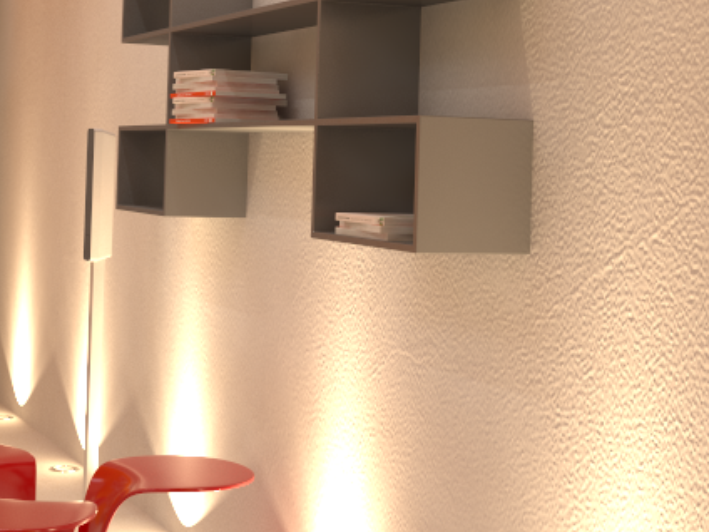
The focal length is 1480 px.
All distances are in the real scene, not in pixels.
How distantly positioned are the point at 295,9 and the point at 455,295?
31.0 inches

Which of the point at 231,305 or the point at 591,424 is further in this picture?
the point at 231,305

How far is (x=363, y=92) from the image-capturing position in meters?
3.32

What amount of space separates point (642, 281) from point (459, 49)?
0.80 meters

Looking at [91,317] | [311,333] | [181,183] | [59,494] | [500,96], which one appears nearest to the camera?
[500,96]

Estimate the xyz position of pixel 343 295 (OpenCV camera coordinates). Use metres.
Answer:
(-0.03, 0.07, 3.74)

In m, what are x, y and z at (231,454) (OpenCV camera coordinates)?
(-0.37, 0.55, 4.43)

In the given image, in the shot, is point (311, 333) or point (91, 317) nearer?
point (311, 333)

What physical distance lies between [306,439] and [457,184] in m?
1.26

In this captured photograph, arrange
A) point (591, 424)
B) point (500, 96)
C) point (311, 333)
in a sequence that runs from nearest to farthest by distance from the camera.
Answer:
point (591, 424) → point (500, 96) → point (311, 333)

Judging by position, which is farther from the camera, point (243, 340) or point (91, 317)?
point (91, 317)

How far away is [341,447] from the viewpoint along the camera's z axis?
3748 mm

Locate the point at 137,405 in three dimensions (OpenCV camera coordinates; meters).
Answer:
(-0.76, 0.49, 5.25)

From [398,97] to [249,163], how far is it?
1.03 meters

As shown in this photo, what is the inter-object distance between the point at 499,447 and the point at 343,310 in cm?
77

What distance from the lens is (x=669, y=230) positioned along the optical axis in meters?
2.58

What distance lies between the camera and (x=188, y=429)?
4.77 metres

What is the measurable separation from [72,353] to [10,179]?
1.43 meters

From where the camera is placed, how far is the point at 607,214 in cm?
274

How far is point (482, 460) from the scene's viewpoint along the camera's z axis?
314 centimetres

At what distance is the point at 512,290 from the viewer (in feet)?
9.95

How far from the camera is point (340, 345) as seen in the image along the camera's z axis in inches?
148

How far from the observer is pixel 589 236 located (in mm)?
2793
